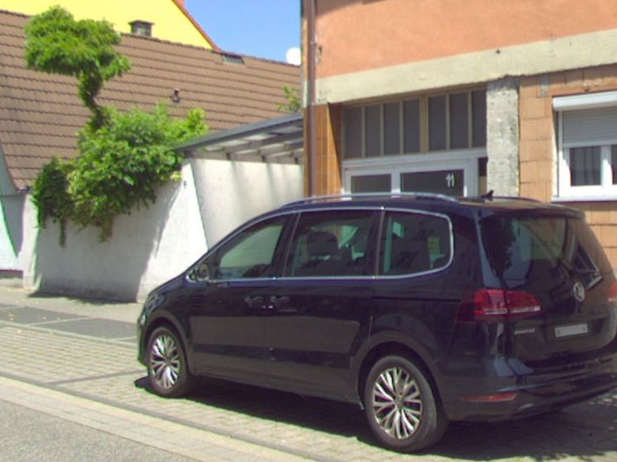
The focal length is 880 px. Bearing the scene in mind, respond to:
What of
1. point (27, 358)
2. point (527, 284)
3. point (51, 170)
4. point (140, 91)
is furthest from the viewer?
point (140, 91)

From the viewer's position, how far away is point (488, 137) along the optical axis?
1076 cm

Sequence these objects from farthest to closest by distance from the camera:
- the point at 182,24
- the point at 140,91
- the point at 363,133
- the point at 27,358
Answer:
the point at 182,24
the point at 140,91
the point at 363,133
the point at 27,358

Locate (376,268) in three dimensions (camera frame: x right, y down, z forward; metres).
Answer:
(0.48, 0.25, 6.18)

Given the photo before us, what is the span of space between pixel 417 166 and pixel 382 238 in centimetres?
597

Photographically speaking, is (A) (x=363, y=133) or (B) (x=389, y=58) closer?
(B) (x=389, y=58)

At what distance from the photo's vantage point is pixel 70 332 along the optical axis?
546 inches

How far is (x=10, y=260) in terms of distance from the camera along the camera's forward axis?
72.3ft

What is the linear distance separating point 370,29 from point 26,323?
24.6 feet

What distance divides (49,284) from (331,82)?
978cm

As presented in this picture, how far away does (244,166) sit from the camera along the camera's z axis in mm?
16686

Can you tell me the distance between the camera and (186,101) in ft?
86.1

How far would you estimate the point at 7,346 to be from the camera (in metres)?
12.3

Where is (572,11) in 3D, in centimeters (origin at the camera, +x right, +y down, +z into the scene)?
(305, -247, 982)

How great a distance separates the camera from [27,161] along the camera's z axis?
21.9 m

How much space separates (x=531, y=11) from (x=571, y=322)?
5629 mm

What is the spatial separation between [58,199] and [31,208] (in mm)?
2298

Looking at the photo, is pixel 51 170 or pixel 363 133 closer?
pixel 363 133

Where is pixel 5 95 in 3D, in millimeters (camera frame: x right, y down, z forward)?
(-7139, -3213, 22667)

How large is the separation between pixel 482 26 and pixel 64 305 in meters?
11.0

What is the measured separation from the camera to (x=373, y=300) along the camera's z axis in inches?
239

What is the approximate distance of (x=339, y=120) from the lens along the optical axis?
13.2 metres

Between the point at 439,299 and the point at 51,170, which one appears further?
the point at 51,170
